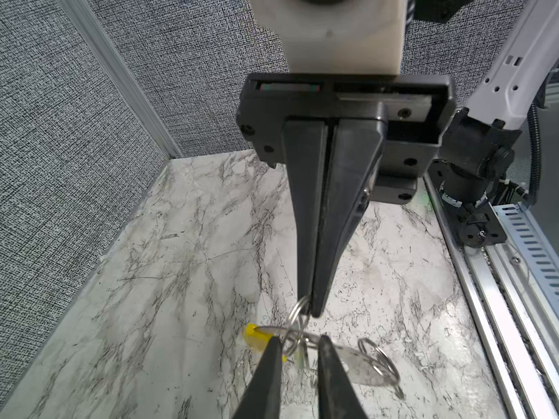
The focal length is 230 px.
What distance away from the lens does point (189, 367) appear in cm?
35.5

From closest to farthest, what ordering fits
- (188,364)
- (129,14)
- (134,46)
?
(188,364), (129,14), (134,46)

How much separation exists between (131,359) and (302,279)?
42.8 centimetres

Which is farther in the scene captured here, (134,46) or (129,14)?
(134,46)

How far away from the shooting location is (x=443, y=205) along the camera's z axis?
1.330 ft

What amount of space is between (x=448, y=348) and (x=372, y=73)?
33.2 centimetres

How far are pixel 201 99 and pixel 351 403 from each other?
0.766m

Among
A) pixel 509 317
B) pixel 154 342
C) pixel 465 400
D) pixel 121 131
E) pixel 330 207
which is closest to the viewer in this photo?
pixel 330 207

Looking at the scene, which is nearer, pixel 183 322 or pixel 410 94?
pixel 410 94

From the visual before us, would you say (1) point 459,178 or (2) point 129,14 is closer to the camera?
(1) point 459,178

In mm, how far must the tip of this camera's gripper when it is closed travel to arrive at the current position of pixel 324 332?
274

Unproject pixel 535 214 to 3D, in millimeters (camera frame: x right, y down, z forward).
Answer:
(425, 7, 355)

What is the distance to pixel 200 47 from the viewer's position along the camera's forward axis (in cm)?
60.2

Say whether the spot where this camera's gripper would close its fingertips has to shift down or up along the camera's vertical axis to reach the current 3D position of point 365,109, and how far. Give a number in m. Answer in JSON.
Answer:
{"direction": "up", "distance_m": 0.093}

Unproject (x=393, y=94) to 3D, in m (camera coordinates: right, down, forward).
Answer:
(0.052, -0.049, 0.103)

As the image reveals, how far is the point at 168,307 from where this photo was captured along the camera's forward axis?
0.432 m

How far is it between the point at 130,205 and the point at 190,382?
493 mm

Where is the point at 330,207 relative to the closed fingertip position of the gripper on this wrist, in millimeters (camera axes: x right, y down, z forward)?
(15, -54, 5)

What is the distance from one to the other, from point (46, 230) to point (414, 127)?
0.672 m

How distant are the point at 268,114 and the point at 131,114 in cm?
76.5

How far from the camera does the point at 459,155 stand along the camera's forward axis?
0.327 metres

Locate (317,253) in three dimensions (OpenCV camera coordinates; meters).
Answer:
(0.017, 0.018, 0.098)

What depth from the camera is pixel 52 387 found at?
0.397 metres

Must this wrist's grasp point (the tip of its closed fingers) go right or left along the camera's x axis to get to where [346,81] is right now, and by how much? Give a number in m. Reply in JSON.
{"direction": "right", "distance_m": 0.024}

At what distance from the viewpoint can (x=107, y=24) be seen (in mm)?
608

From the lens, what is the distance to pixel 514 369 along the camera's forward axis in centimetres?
24.8

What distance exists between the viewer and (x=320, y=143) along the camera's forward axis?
0.100m
